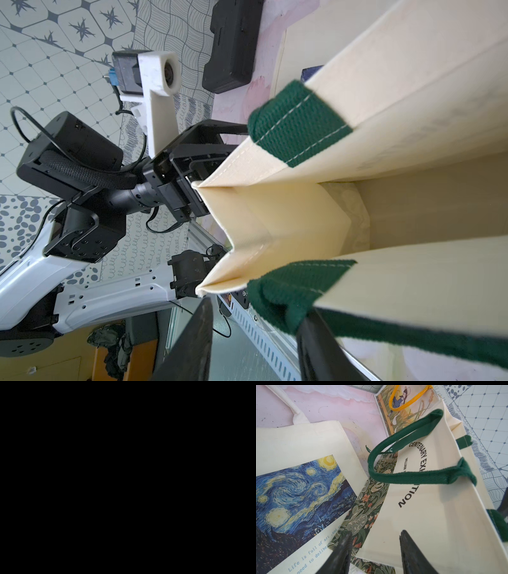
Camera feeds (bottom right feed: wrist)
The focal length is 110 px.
Is the separation between the cream tote @ (276, 442) and the tool tip below 100 millimeters? Write 1 for yes and 0 for no. 0
